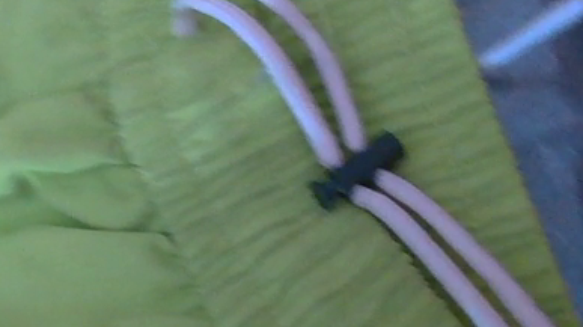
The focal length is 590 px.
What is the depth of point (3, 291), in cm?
15.2
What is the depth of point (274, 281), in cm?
13.7
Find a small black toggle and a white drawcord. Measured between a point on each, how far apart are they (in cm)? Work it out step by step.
Small black toggle: at (356, 168), depth ~ 14.0 cm
White drawcord: at (261, 38), depth ~ 14.5 cm
Offset in the image plane ~ 3.9 cm
Depth offset = 14.5 - 14.0 = 0.5 cm
Distance = sqrt(offset in the image plane**2 + depth offset**2) = sqrt(3.9**2 + 0.5**2) = 3.9 cm
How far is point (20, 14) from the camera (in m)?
0.181
